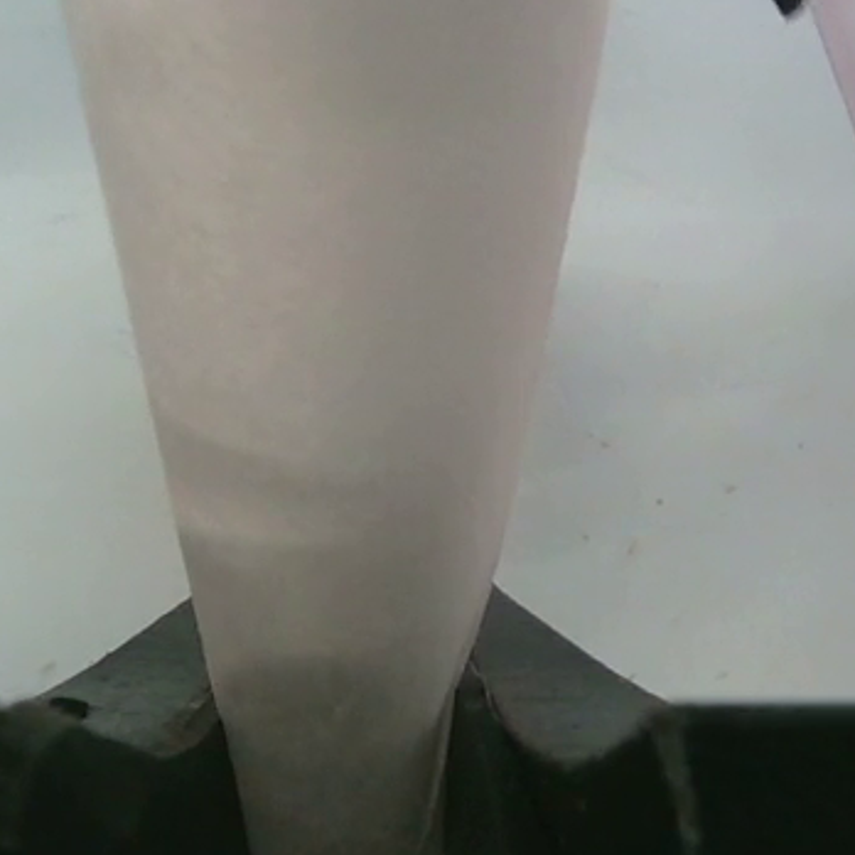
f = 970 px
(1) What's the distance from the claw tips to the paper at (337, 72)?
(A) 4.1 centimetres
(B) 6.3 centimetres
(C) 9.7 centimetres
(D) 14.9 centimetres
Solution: (C)
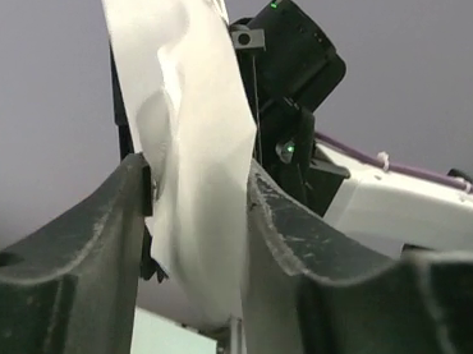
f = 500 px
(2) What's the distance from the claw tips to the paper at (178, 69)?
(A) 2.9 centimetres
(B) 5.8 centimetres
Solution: (A)
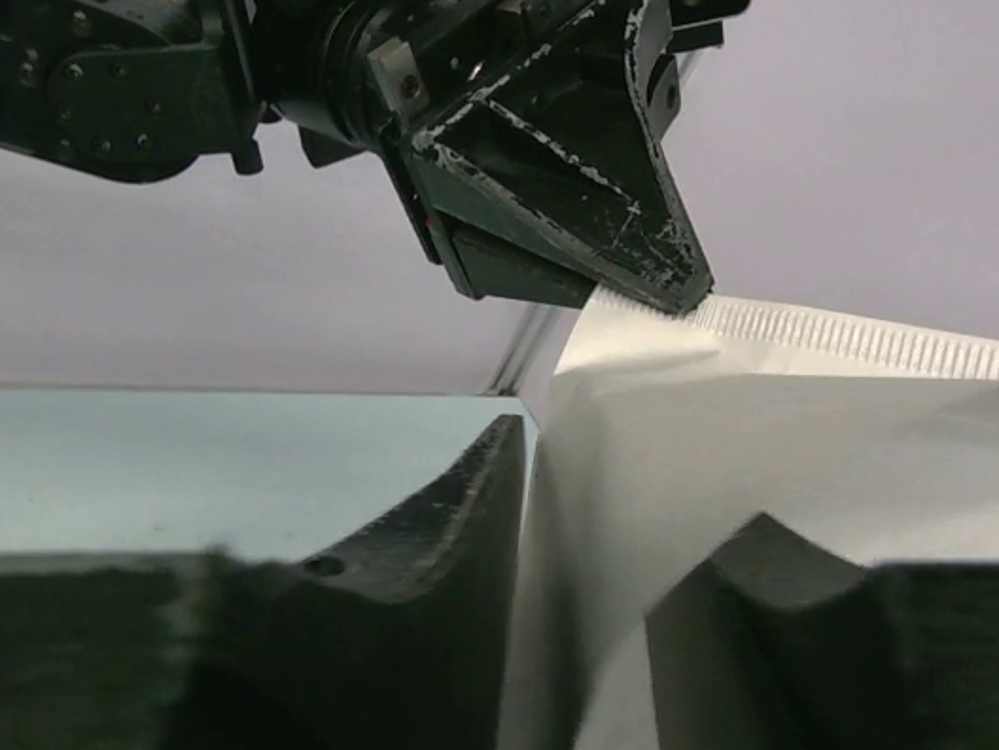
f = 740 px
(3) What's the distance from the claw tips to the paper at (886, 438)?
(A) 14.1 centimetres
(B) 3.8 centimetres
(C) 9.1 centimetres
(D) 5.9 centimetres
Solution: (D)
